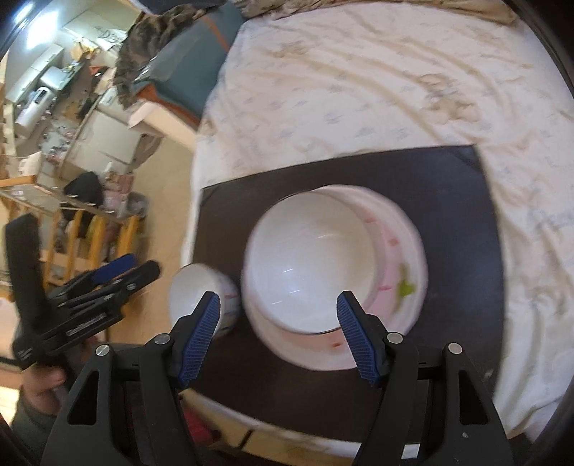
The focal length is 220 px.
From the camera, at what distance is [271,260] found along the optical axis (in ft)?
0.612

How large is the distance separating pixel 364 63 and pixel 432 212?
0.330 meters

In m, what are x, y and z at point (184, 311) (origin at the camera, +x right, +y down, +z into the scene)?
(-0.141, 0.110, 0.301)

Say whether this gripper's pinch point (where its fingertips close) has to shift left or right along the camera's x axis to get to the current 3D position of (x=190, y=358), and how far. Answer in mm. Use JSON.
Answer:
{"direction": "left", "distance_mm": 35}

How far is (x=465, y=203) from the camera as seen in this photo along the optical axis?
0.197 meters

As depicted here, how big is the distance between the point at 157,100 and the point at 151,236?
116.8cm

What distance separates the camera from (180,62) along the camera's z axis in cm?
40.1

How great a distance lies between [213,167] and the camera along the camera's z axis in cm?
42.4

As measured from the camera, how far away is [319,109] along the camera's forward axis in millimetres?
343

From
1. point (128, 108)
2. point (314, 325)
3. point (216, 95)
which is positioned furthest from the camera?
point (128, 108)

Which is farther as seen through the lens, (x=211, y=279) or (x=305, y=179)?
(x=305, y=179)

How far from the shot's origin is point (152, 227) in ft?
4.540

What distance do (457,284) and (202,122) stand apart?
1.965ft

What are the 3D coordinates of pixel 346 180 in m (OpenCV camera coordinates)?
(0.094, -0.080, 0.285)

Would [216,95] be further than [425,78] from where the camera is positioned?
Yes

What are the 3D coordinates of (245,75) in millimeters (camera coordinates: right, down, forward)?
(-84, -431, 462)

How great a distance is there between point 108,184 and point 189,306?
214.2cm

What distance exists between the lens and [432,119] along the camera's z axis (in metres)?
0.238

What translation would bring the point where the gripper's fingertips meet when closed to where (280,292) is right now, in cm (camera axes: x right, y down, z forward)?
(0.1, 0.8, 5.0)

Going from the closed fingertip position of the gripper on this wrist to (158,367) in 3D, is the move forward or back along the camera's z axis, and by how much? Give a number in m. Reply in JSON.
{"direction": "back", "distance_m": 0.072}

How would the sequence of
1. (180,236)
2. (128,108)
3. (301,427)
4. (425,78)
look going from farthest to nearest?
1. (180,236)
2. (128,108)
3. (425,78)
4. (301,427)

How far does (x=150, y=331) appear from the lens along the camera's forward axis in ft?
3.753

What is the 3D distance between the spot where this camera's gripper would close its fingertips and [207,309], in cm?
4.7

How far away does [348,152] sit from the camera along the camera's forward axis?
0.970 ft

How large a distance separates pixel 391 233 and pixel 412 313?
8.7cm

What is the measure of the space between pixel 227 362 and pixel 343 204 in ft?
0.941

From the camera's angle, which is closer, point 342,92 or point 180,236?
point 342,92
